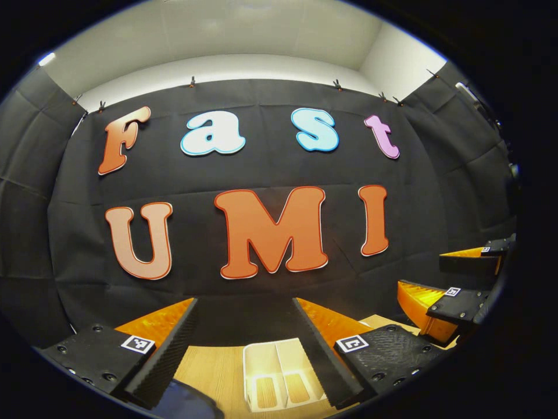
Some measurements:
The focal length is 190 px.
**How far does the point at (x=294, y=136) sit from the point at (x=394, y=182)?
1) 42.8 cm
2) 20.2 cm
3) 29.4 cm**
1)

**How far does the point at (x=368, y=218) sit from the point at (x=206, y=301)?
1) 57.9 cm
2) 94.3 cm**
1)

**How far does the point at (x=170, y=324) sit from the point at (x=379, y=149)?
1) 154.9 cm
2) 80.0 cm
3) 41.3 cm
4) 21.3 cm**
2)

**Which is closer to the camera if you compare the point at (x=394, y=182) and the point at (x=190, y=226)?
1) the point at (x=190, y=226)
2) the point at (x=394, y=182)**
1)

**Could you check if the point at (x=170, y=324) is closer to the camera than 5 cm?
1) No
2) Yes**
1)

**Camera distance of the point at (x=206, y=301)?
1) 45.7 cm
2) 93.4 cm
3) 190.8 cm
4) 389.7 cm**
1)

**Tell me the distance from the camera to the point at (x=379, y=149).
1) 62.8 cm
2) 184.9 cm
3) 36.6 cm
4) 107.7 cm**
1)

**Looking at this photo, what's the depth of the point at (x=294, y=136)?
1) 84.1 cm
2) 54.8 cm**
2)

